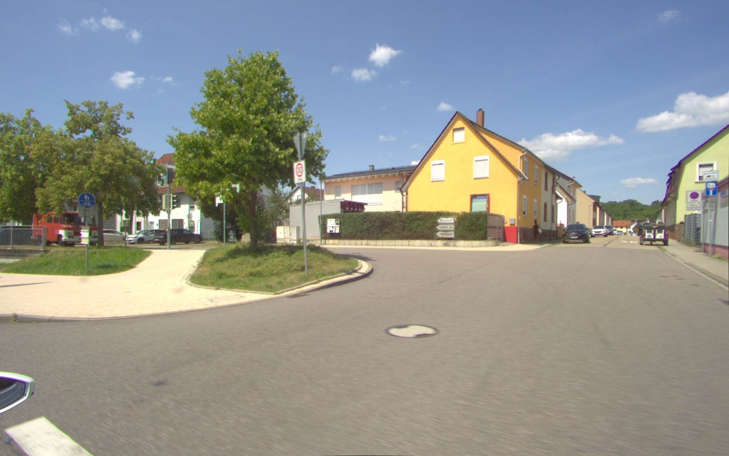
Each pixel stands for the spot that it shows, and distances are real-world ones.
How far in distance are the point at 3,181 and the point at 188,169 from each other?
24.8 m

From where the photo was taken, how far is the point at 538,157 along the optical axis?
29.5m

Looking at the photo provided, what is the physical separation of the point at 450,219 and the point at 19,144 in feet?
98.2

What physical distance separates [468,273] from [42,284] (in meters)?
13.1

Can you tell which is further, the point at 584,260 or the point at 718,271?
the point at 584,260

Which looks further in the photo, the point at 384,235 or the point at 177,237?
the point at 177,237

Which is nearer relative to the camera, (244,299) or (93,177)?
(244,299)

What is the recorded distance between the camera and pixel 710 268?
1274 centimetres

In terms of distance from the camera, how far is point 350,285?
10144mm

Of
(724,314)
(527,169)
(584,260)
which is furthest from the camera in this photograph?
(527,169)

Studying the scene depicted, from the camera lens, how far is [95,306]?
27.3ft

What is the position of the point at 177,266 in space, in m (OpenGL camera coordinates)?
(-7.50, -1.24, -14.93)

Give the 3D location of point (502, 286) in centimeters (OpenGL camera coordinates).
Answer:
(345, -123, -931)

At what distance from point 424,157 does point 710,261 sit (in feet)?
62.4

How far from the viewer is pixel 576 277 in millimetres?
10364

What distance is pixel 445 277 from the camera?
11095 mm

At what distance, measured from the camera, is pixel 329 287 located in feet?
32.2

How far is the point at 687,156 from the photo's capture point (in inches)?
1355

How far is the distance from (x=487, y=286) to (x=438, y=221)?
15820 millimetres

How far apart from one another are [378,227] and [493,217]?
801cm

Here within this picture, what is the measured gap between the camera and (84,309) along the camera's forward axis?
8.01 metres

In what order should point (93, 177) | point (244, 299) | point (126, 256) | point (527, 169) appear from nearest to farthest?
point (244, 299), point (126, 256), point (93, 177), point (527, 169)

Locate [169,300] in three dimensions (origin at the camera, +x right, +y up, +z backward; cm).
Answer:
(-457, -148, -870)
